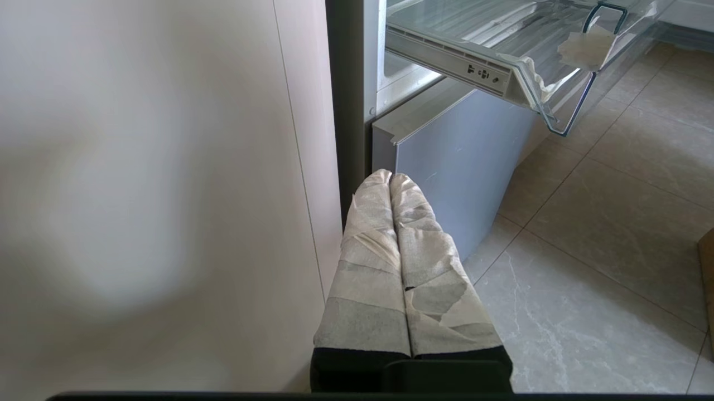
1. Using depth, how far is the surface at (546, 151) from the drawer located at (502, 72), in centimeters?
~142.8 centimeters
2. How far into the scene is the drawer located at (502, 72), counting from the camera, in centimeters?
42.1 centimeters, roughly.
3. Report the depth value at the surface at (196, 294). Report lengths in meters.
About 0.489 meters from the camera.
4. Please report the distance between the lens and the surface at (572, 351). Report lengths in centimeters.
108.4 centimeters or so.
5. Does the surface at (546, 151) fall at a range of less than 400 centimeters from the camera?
yes
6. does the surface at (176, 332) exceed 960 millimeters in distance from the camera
no
